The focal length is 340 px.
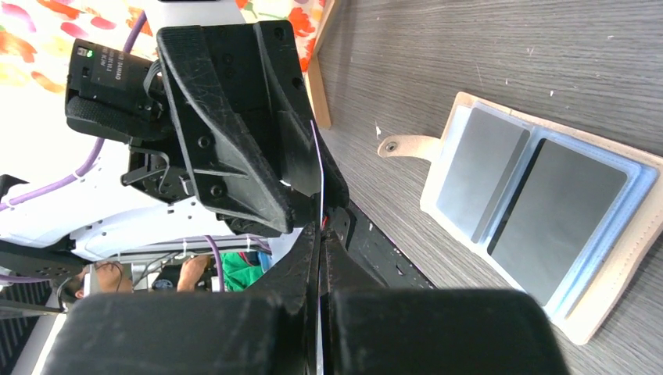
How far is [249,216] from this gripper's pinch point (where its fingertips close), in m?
0.05

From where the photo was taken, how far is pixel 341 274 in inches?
3.47

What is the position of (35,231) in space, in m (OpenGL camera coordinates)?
(-0.315, -0.043, -0.361)

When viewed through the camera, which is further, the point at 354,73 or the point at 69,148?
the point at 69,148

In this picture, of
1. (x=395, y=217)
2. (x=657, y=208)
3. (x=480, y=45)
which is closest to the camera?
(x=657, y=208)

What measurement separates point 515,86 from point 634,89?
67 millimetres

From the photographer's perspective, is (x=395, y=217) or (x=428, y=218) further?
(x=395, y=217)

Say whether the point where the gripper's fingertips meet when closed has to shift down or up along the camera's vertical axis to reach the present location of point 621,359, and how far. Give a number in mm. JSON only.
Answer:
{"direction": "down", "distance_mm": 67}

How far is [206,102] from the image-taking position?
0.17 m

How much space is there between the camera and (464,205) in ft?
0.82

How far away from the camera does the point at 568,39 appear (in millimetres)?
191

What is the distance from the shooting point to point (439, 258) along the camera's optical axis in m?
0.29

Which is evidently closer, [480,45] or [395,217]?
[480,45]

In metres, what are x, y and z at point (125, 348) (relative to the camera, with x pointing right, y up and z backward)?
(-0.019, -0.014, -0.031)

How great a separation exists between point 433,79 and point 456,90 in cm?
3.2

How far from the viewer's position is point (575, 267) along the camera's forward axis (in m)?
0.18

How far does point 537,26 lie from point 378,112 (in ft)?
0.61

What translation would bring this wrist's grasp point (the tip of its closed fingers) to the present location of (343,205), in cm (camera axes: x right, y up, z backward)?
(1.1, 1.1, -1.9)

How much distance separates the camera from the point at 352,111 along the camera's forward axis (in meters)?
0.44

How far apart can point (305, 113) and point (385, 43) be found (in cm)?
22.5

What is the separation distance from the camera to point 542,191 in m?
0.20

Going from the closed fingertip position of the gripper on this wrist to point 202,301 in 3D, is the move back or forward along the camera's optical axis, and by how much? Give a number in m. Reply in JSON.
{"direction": "back", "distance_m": 0.116}

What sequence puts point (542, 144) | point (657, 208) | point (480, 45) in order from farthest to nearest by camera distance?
point (480, 45) > point (542, 144) > point (657, 208)

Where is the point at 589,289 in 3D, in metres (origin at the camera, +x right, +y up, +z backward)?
(0.134, -0.050, -0.171)

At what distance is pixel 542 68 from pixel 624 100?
2.00 inches

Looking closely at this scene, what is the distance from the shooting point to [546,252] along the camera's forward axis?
19.3 centimetres

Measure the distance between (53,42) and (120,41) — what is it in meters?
0.06
